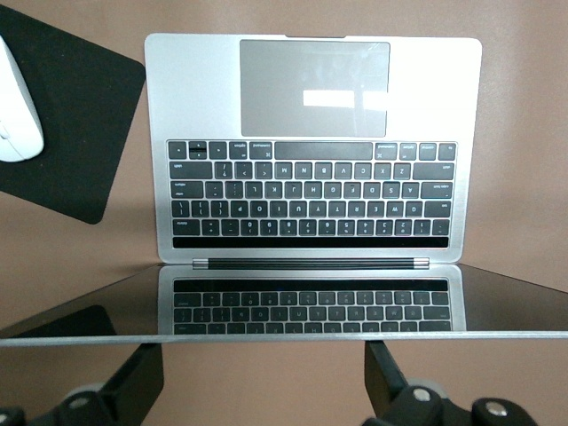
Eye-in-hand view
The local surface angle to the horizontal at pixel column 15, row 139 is 20 deg.
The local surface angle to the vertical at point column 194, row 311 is 11 deg.
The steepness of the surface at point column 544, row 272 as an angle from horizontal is 0 deg.
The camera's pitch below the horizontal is 80 deg.
